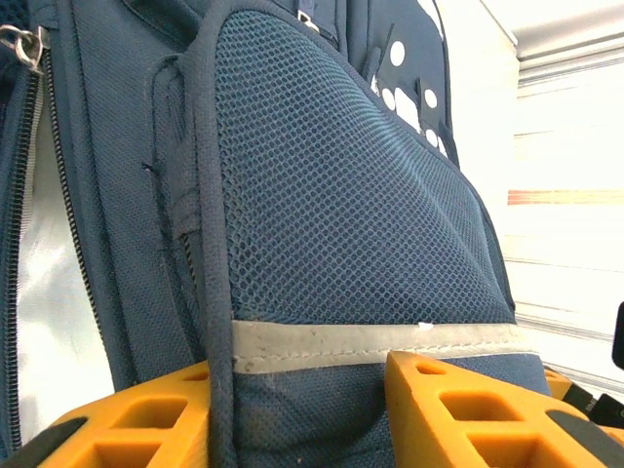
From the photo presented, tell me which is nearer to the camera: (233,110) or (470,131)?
(233,110)

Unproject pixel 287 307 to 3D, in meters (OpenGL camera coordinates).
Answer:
(-0.004, -0.015, -0.078)

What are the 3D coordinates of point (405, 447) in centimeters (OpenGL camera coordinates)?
(1.9, -4.3, -7.7)

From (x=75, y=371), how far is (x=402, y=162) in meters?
0.202

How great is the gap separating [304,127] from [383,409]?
6.9cm

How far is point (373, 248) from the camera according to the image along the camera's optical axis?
9.6 centimetres

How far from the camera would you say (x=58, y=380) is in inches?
7.84

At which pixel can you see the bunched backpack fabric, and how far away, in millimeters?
[331, 195], 92 millimeters

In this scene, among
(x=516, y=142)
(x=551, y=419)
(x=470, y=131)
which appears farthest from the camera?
(x=516, y=142)

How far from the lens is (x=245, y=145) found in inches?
3.22

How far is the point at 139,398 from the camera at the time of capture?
71 mm

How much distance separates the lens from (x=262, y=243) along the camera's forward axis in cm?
7.8

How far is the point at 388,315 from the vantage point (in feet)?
0.303

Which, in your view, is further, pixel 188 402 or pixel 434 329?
pixel 434 329

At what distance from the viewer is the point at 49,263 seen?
19.0cm

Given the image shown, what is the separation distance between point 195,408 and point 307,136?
2.51 inches

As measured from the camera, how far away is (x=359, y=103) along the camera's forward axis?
112 mm

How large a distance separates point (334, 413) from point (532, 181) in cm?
72.8
